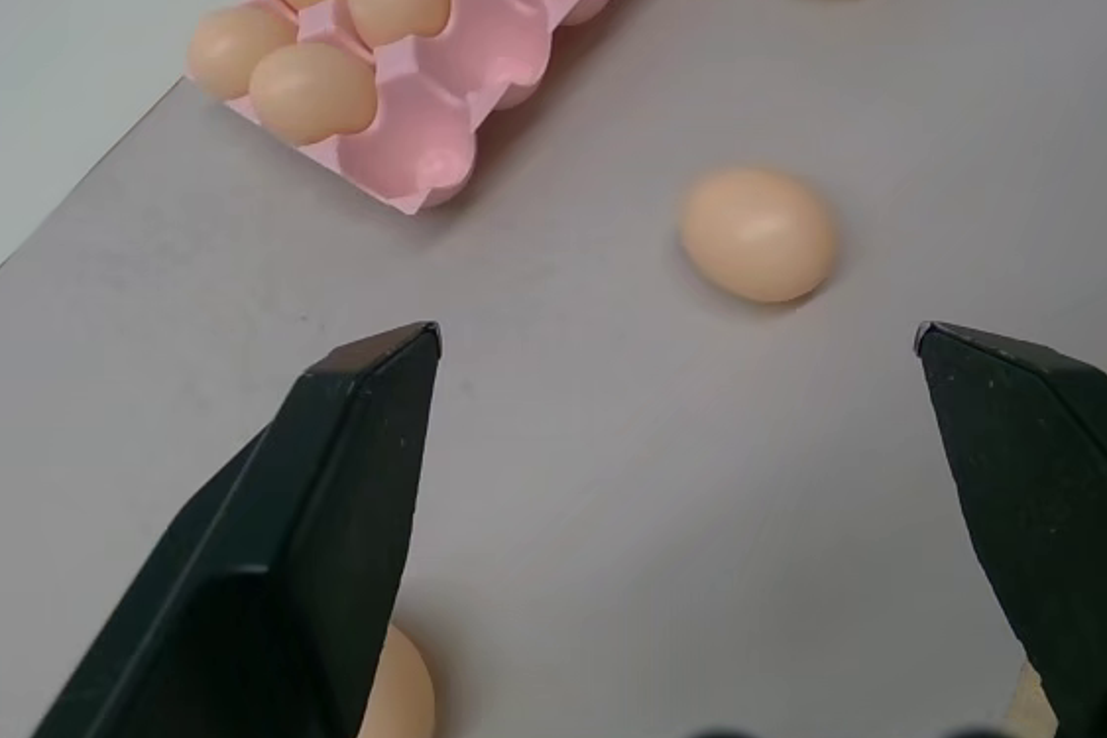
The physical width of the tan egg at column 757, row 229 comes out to 0.044 metres.
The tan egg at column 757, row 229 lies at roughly 0.216 metres from the camera.
